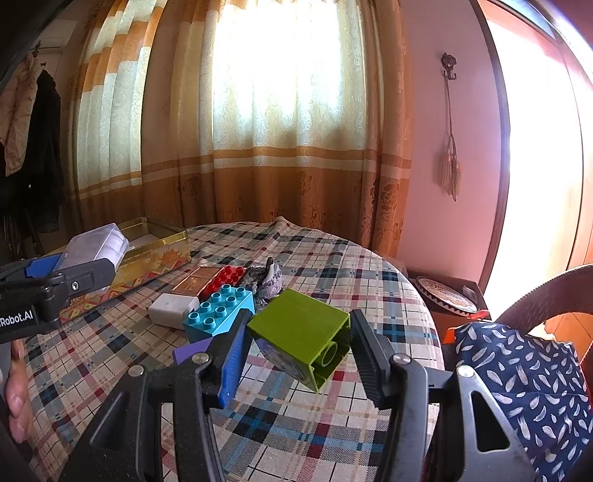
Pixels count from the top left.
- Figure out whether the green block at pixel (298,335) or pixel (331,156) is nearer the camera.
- The green block at pixel (298,335), by the look of it.
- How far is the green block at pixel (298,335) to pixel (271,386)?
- Approximately 8.1 cm.
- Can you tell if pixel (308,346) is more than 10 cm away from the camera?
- no
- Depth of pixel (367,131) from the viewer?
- Roughly 54.8 cm from the viewpoint.
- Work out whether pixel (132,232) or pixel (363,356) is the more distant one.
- My answer is pixel (132,232).
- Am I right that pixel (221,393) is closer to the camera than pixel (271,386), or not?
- yes
